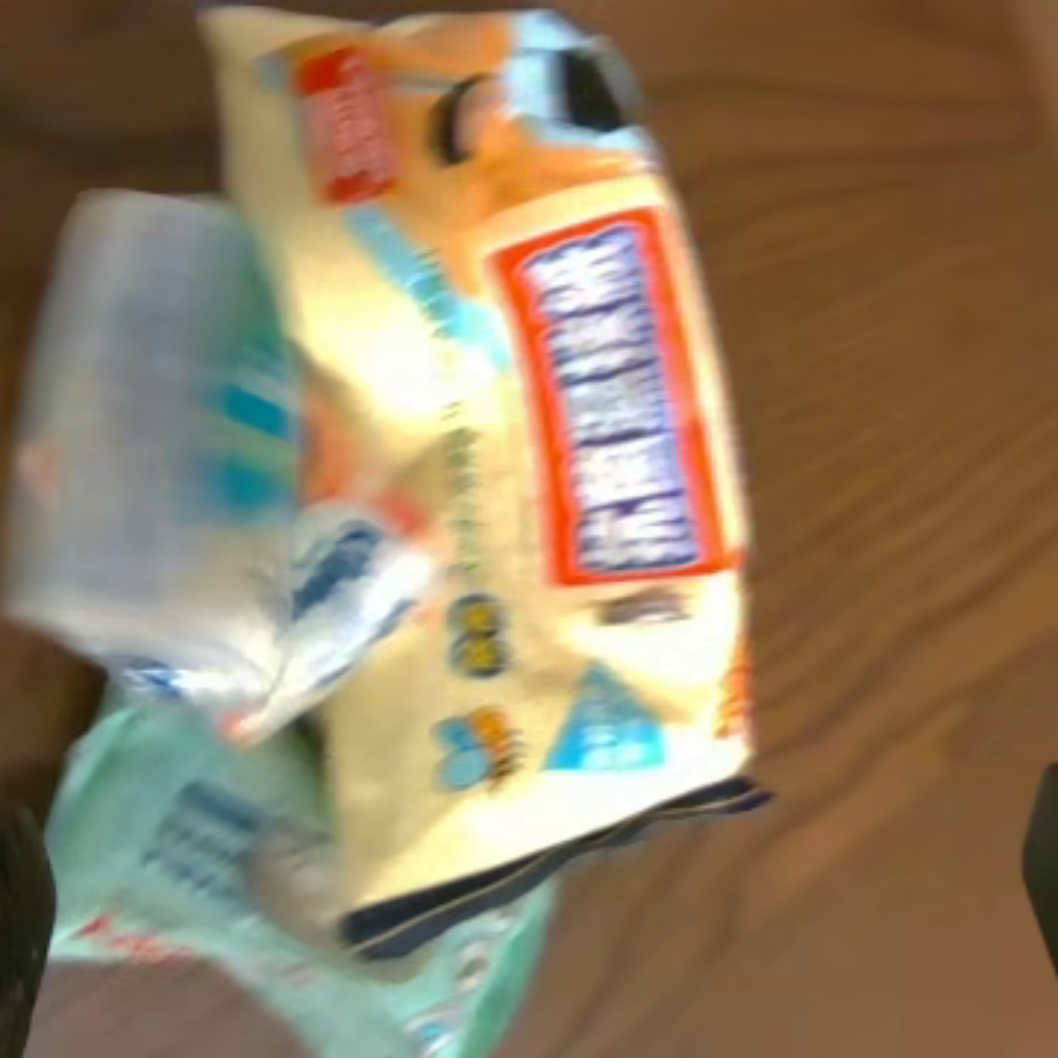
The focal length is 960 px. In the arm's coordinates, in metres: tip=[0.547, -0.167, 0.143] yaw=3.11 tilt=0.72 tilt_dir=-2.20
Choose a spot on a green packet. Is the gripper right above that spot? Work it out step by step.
Green packet: at (198, 853)
Spot straight below the gripper: (279, 771)
Error right in the picture ≈ -0.015 m
Error up in the picture ≈ -0.015 m
Picture right, in the arm's axes = (cos(yaw), sin(yaw)) = (cos(3.11), sin(3.11)) = (-1.000, 0.032)
Picture up, in the arm's axes = (-sin(yaw), cos(yaw)) = (-0.032, -1.000)
Move = error right × picture right + error up × picture up = -0.015 × (-1.000, 0.032) + (-0.015) × (-0.032, -1.000) = (0.015, 0.015) m
Goal = tip + move = (0.547, -0.167) + (0.015, 0.015) = (0.562, -0.152) m
Distance to move = √(0.015² + 0.015²) = 0.021 m
Lined up (within 0.02 m)? 0.021 ≥ 0.02, so no
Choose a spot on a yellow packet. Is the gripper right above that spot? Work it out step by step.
Yellow packet: at (524, 442)
Spot straight below the gripper: (279, 771)
Error right in the picture ≈ 0.052 m
Error up in the picture ≈ 0.072 m
Picture right, in the arm's axes = (cos(yaw), sin(yaw)) = (cos(3.11), sin(3.11)) = (-1.000, 0.032)
Picture up, in the arm's axes = (-sin(yaw), cos(yaw)) = (-0.032, -1.000)
Move = error right × picture right + error up × picture up = 0.052 × (-1.000, 0.032) + 0.072 × (-0.032, -1.000) = (-0.054, -0.070) m
Goal = tip + move = (0.547, -0.167) + (-0.054, -0.070) = (0.493, -0.237) m
Distance to move = √((-0.054)² + (-0.070)²) = 0.088 m
Lined up (within 0.02 m)? 0.088 ≥ 0.02, so no
